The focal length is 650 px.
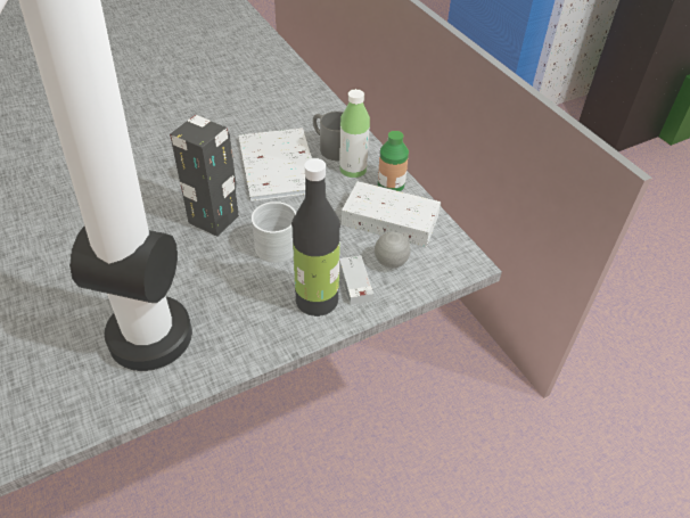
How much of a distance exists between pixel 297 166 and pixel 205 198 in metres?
0.263

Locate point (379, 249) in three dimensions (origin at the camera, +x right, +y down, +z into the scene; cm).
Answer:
(6.3, -1.6, 117.0)

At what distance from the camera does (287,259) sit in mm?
1213

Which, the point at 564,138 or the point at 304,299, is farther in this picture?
the point at 564,138

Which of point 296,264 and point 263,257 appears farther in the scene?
point 263,257

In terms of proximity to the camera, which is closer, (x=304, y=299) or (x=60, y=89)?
(x=60, y=89)

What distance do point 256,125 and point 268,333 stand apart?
0.598 m

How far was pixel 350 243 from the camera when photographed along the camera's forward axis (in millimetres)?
1250

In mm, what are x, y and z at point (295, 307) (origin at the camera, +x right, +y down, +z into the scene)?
(-87, 86, 1137)

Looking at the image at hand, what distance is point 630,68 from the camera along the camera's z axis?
234.8cm

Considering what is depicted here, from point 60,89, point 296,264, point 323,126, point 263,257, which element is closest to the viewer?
point 60,89

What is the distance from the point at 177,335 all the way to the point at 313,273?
0.792ft

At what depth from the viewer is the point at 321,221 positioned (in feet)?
3.215

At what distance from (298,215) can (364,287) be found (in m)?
0.219

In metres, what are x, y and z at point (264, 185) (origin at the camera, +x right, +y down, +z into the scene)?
(-0.166, -0.153, 1.343)

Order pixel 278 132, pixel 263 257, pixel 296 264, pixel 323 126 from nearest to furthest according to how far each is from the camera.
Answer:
pixel 296 264, pixel 263 257, pixel 323 126, pixel 278 132

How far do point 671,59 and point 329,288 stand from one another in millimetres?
1881

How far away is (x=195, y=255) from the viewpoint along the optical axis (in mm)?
1218

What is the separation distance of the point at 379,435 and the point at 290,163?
767mm

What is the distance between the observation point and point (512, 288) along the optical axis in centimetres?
174.6

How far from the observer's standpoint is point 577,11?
2467 mm

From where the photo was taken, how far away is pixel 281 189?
4.376 ft

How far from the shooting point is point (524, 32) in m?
2.474
